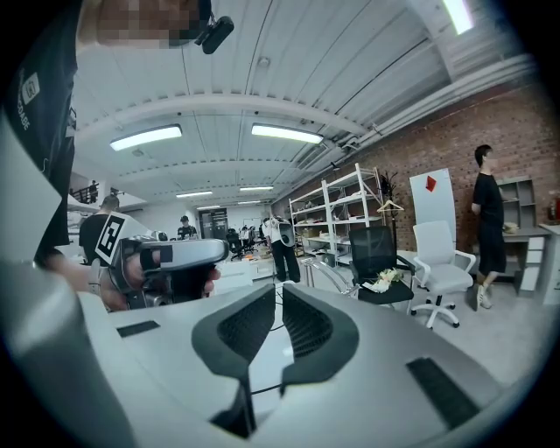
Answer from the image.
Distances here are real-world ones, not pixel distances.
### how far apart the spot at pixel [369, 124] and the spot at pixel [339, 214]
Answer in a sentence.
The estimated distance from the spot at pixel [339, 214] to the spot at pixel [369, 124] is 2.173 metres.

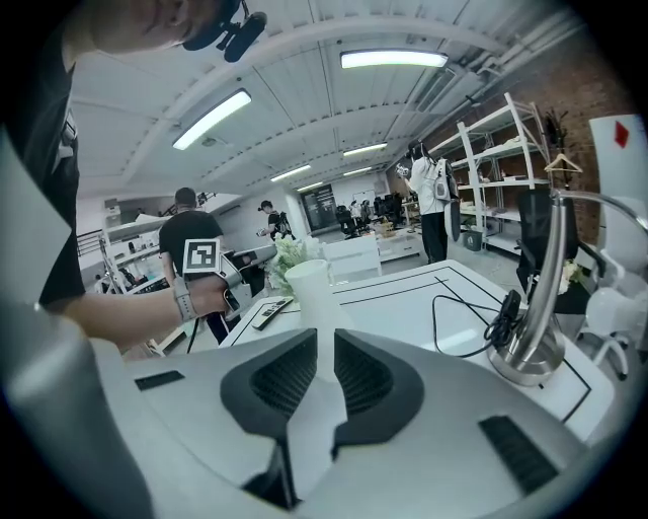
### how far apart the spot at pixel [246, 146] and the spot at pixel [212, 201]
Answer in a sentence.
The estimated distance from the spot at pixel [212, 201] to the spot at pixel [246, 146] is 3.032 metres.

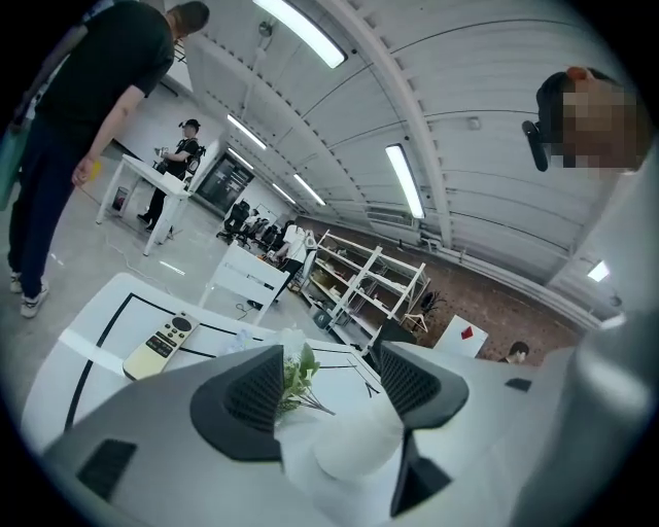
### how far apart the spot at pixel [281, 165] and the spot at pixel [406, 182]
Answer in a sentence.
The estimated distance from the spot at pixel [406, 182] to the spot at pixel [281, 165] is 3.854 metres.

